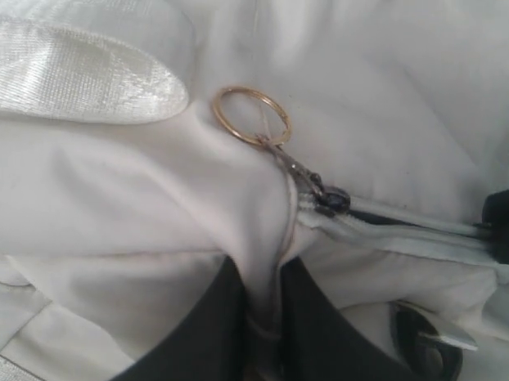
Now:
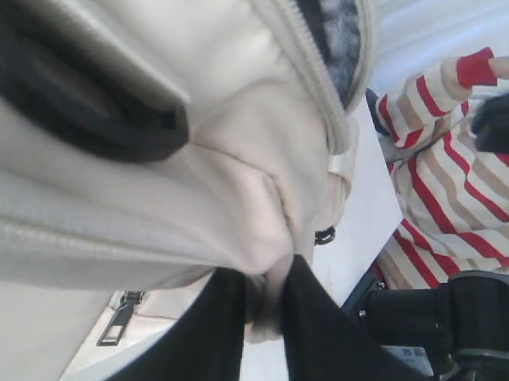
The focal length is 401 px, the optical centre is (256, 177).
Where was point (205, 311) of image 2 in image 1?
on the gripper
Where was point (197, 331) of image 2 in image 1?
on the gripper
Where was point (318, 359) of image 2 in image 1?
on the gripper
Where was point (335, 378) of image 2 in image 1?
on the gripper
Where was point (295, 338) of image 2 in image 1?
on the gripper
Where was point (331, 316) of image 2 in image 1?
on the gripper
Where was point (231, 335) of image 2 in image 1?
on the gripper
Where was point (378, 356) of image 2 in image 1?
on the gripper
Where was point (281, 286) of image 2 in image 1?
on the gripper
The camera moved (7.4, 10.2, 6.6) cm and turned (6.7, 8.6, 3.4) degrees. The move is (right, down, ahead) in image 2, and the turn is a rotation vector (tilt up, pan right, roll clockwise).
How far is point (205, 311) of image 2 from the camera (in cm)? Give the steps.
Match in image 1: it moves with the camera, so can't triangulate
Depth ~ 8.5 cm
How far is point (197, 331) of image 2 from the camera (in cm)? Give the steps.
Match in image 1: it moves with the camera, so can't triangulate
Depth ~ 7.7 cm
